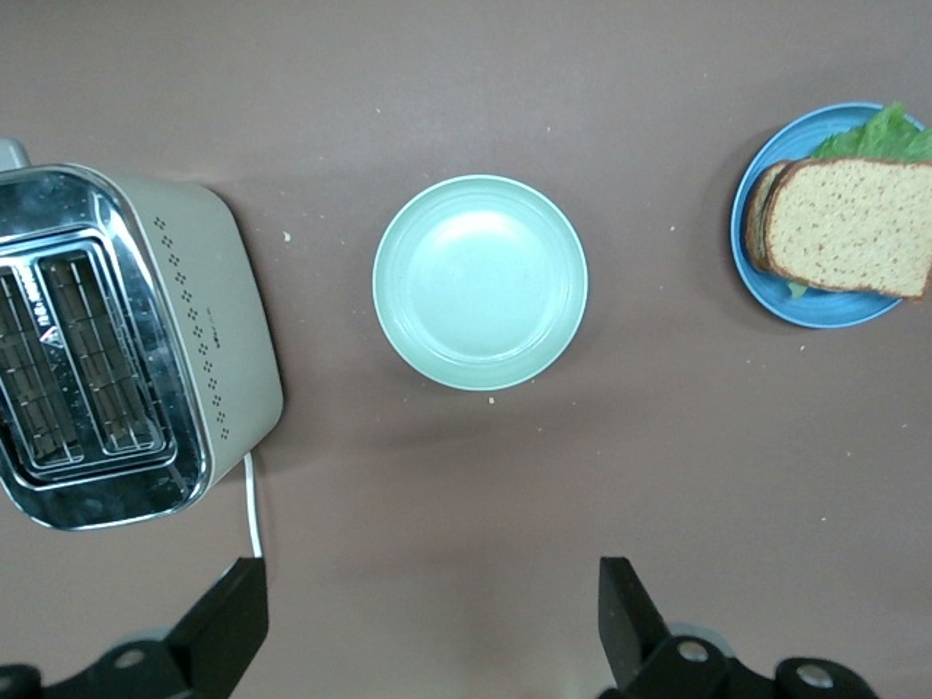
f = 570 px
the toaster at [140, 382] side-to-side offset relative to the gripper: 21 centimeters left.
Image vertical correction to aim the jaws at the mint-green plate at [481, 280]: Up.
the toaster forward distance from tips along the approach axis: 22 centimeters.
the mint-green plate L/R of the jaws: Right.
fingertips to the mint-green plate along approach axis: 38 centimeters.
